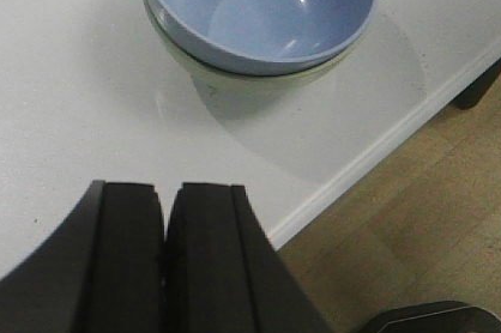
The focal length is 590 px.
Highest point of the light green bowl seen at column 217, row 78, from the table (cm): 5.9
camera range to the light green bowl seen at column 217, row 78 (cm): 31.3
